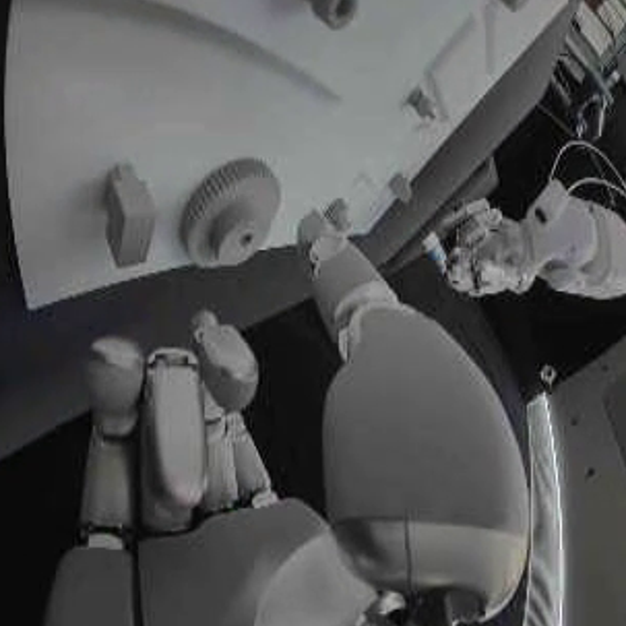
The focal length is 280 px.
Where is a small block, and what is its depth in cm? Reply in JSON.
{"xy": [129, 217], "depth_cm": 7.6}
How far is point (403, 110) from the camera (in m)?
0.172
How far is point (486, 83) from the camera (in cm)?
19.8
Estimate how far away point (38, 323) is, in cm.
11.6
